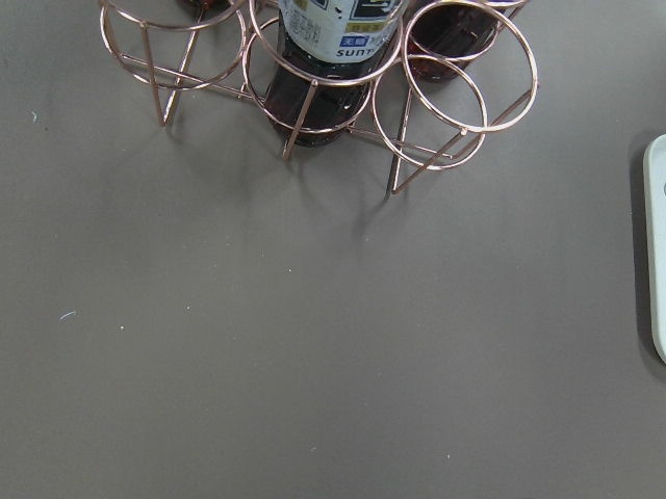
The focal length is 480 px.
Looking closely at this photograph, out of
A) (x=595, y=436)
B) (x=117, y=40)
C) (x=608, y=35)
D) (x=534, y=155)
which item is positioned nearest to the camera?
(x=117, y=40)

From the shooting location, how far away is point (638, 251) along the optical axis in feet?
1.410

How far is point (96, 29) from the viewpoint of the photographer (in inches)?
13.69

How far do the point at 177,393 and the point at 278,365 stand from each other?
68 mm

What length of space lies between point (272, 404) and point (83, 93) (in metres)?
0.252

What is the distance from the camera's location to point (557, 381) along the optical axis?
15.12 inches

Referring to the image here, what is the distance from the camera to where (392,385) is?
0.351m

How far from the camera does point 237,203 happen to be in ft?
1.144

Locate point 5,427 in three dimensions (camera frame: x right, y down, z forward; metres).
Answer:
(-0.196, 0.105, 0.287)

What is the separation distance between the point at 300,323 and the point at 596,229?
0.903 feet

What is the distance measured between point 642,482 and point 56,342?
44.8 centimetres

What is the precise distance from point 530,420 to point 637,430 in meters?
0.101

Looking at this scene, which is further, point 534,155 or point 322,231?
point 534,155

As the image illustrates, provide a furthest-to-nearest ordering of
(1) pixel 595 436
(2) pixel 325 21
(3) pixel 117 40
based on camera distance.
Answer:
(1) pixel 595 436, (3) pixel 117 40, (2) pixel 325 21

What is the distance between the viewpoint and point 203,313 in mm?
328

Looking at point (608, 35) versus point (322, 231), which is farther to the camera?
point (608, 35)

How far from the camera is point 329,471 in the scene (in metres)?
0.329

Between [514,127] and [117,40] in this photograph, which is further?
[514,127]

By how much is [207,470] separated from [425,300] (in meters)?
0.192

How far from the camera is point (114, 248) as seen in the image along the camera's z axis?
322 mm

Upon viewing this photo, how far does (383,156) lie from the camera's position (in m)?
0.385

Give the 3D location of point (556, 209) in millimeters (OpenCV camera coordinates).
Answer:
(191, -37, 416)

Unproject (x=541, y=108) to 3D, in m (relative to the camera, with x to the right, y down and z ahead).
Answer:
(0.187, -0.129, 0.434)
